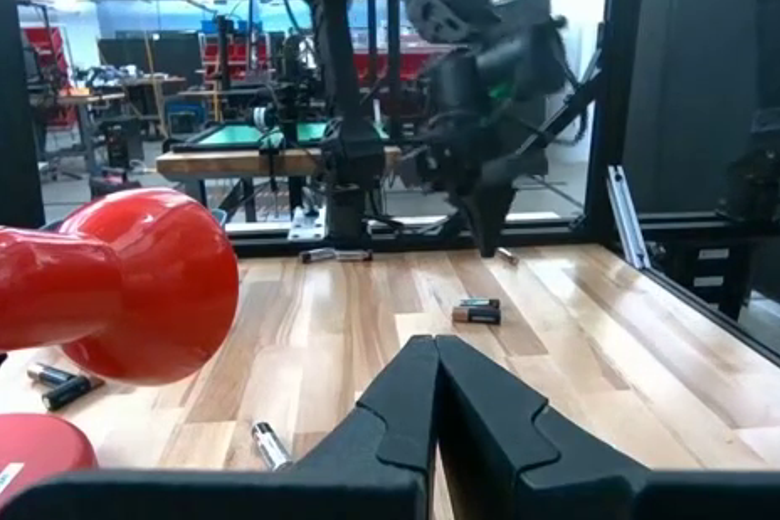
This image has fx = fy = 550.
quick check: the silver-and-black battery at (273, 450) left or right of the tool tip Left
quick check: the red desk lamp at (111, 288) left or right of the tool tip Left
How far away along the pointing direction is the red desk lamp at (111, 288) from the gripper fingertips? Roughly is fine. Roughly 16 cm
